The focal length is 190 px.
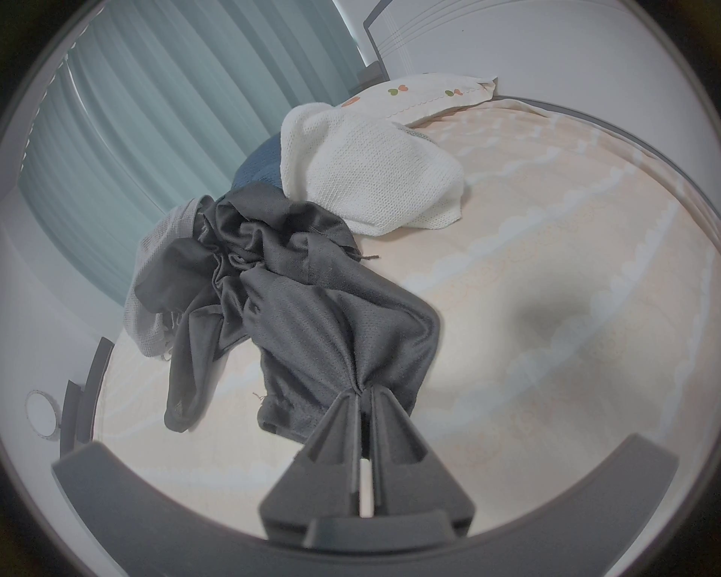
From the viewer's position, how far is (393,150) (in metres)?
0.12

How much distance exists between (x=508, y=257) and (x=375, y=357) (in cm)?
10.1

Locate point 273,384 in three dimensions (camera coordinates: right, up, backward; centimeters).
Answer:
(-5.2, -5.8, -10.5)

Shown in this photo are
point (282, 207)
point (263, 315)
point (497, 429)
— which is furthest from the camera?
point (282, 207)

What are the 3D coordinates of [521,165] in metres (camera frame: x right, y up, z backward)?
(0.171, 0.131, -0.147)

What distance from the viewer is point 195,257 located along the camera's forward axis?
17.6cm

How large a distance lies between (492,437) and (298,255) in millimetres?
162

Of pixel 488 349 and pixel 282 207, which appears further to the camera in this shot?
pixel 282 207

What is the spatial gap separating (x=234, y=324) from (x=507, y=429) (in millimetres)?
206

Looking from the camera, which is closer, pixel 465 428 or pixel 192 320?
pixel 465 428

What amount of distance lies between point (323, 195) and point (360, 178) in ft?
0.12

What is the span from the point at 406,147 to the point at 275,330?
15.6 cm

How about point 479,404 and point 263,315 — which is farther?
point 263,315

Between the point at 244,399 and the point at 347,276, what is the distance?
12.1 centimetres

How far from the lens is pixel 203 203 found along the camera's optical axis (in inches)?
8.32

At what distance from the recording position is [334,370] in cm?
9.1

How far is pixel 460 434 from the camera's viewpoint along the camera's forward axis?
6.7cm

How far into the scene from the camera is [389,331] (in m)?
0.09

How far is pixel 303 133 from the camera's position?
0.371 ft

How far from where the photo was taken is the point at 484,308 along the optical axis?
0.09 metres

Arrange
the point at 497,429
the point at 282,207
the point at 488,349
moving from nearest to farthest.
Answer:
1. the point at 497,429
2. the point at 488,349
3. the point at 282,207

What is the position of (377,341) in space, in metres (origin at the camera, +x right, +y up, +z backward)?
(0.009, -0.025, -0.092)

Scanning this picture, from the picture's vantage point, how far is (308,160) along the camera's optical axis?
5.01 inches
